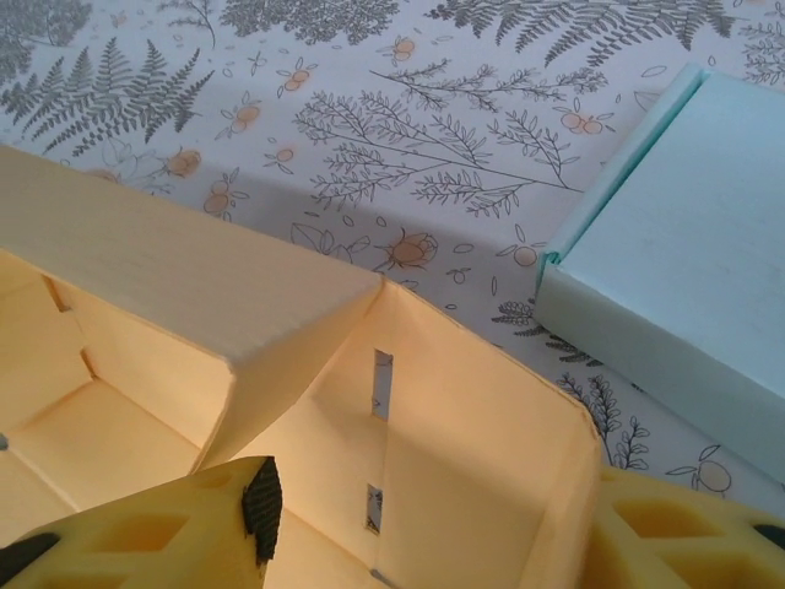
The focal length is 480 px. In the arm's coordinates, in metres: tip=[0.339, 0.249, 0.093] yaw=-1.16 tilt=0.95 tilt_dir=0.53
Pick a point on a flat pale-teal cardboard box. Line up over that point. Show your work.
Flat pale-teal cardboard box: pixel (687, 244)
Where the gripper would land: (412, 485)
Gap right in the picture ≈ 0.082 m
Gap up in the picture ≈ 0.067 m
Picture right, in the arm's axes = (cos(yaw), sin(yaw)) = (cos(-1.16), sin(-1.16)) = (0.399, -0.917)
Picture up, in the arm's axes = (-sin(yaw), cos(yaw)) = (0.917, 0.399)
Move = gap right × picture right + gap up × picture up = 0.082 × (0.399, -0.917) + 0.067 × (0.917, 0.399) = (0.094, -0.048) m
New position = tip + move = (0.339, 0.249) + (0.094, -0.048) = (0.433, 0.201) m
Distance to move = √(0.094² + (-0.048)²) = 0.106 m
Already lined up (within 0.02 m)? 0.106 ≥ 0.02, so no
